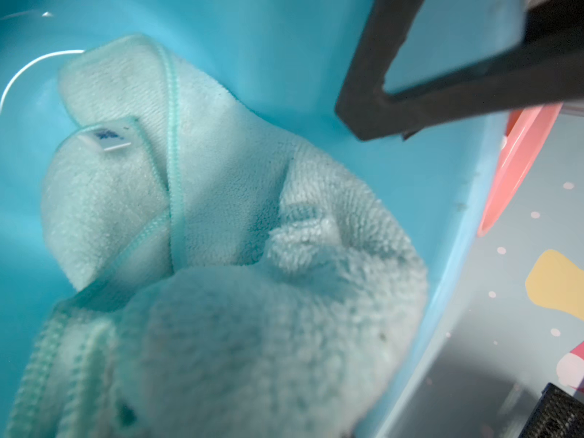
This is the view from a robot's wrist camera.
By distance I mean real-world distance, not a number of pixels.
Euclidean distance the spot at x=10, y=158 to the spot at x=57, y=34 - 74 millimeters
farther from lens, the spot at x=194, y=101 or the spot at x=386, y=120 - The spot at x=194, y=101
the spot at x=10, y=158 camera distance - 146 millimeters
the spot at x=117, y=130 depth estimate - 124 millimeters
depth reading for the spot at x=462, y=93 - 61 millimeters
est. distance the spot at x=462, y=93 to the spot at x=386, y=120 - 19 millimeters
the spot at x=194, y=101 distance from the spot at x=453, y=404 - 661 millimeters
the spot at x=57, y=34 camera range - 137 millimeters
